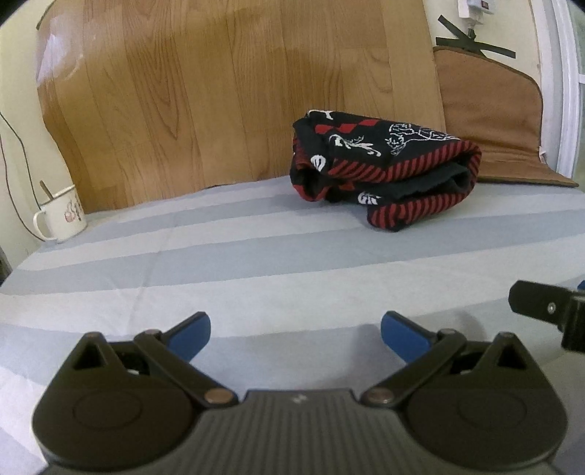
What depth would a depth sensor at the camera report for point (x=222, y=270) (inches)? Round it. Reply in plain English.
The estimated depth of point (x=222, y=270) from the camera is 10 in.
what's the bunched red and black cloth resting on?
The striped bed
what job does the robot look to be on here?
Probably handling or folding the cloth
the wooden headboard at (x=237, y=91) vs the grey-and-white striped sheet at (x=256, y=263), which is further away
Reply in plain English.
Of the wooden headboard at (x=237, y=91) and the grey-and-white striped sheet at (x=256, y=263), the more remote from the camera is the wooden headboard.
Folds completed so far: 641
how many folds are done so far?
641 folds
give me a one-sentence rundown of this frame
A black gripper is over a bed with a grey-and-white striped sheet, with a bunched-up dark and red patterned cloth near a wooden headboard and a white mug off to the left.
